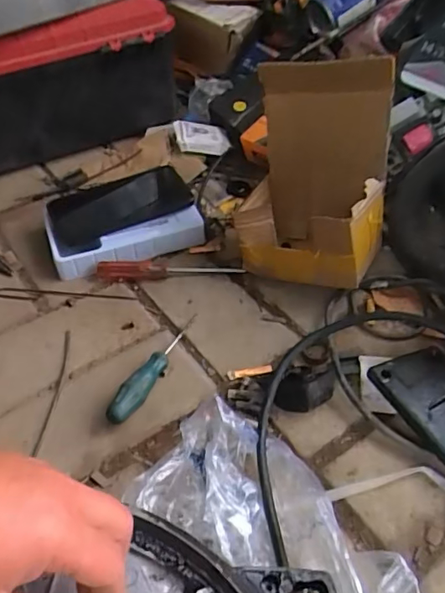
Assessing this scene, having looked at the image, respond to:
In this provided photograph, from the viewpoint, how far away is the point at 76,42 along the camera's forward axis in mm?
648

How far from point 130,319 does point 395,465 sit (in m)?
0.289

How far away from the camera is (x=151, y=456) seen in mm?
431

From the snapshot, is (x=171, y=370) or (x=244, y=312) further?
(x=244, y=312)

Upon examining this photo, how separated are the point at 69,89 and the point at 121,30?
0.102 metres

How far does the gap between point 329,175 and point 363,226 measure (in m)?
0.086

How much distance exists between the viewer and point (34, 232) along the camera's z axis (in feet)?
2.060

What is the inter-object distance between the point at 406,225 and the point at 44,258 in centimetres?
42.9

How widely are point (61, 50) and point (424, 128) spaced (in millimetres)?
456

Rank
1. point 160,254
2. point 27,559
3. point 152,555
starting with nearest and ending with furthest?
1. point 27,559
2. point 152,555
3. point 160,254

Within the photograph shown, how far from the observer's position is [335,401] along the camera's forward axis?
454mm

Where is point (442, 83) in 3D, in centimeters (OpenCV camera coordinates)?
(25.6, -24.8, 60.1)

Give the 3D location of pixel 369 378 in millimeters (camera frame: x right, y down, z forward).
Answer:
(131, 73, 453)

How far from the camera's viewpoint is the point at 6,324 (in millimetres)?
540

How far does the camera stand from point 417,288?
0.532m

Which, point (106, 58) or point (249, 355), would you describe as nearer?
point (249, 355)

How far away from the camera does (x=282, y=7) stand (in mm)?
871

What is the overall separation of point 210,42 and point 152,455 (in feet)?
2.171

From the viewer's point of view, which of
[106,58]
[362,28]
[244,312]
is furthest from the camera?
[362,28]

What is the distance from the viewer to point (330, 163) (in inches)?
21.69

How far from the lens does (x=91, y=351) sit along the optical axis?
0.508 m

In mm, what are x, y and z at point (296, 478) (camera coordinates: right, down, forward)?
(57, 140, 390)

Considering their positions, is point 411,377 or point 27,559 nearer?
point 27,559
